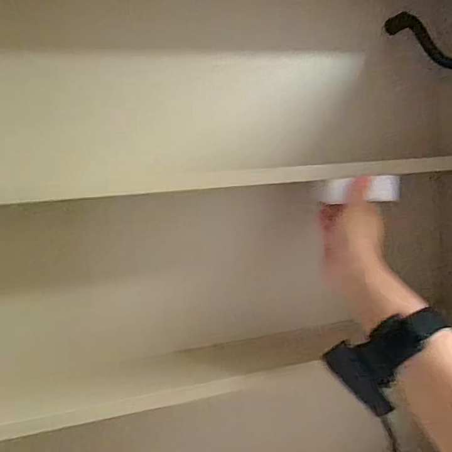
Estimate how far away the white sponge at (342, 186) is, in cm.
45.8
